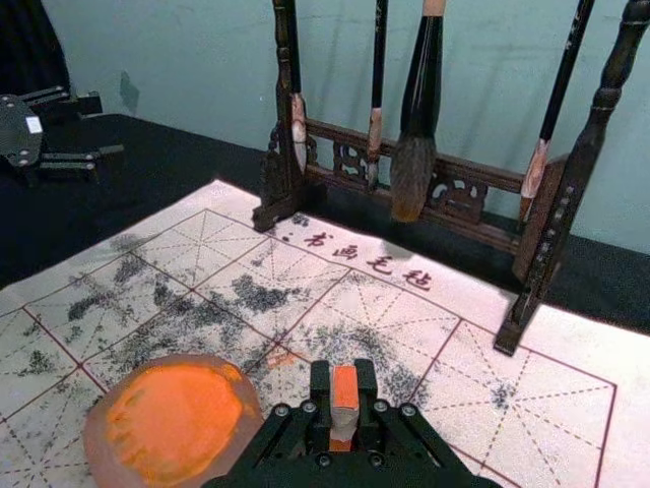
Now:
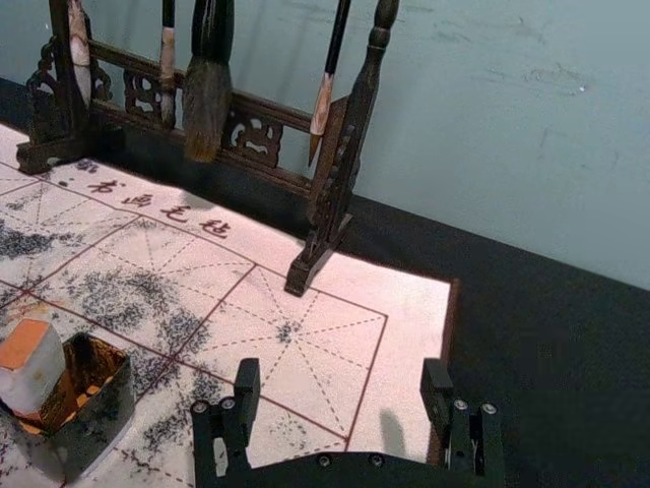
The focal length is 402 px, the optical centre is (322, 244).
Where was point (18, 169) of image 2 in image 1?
[253, 228]
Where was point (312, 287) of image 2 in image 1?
[522, 345]
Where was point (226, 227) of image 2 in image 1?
[428, 278]
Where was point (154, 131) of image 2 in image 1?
[359, 191]
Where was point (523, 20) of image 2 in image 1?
out of view
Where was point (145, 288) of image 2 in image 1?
[366, 343]
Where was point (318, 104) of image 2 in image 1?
[532, 168]
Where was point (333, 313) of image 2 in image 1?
[550, 378]
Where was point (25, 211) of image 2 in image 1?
[264, 267]
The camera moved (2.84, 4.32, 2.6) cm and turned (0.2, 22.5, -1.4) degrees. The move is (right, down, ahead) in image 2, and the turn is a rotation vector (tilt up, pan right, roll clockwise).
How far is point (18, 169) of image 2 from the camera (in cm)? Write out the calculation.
In image 1: (253, 228)
Lens distortion: small
Without the rotation = (253, 228) rotated by (-0.2, -22.5, 1.4) degrees = (69, 223)
Parallax in y = 223 - 169 = 54 px
Pixels from centre = 223 - 244 = -21 px
Depth = (focal length * move down - pixels from centre * move ahead) / parallax = (402 * 4.32 - (-21) * 2.6) / 54 = (1736.64 - (-54.6)) / 54 = 1791.24 / 54 = 33.2 cm
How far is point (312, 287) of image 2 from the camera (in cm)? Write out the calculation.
In image 1: (522, 345)
Lens distortion: small
Without the rotation = (522, 345) rotated by (-0.2, -22.5, 1.4) degrees = (348, 339)
Parallax in y = 339 - 287 = 52 px
Pixels from centre = 339 - 244 = 95 px
Depth = (focal length * move down - pixels from centre * move ahead) / parallax = (402 * 4.32 - 95 * 2.6) / 52 = (1736.64 - 247) / 52 = 1489.64 / 52 = 28.6 cm
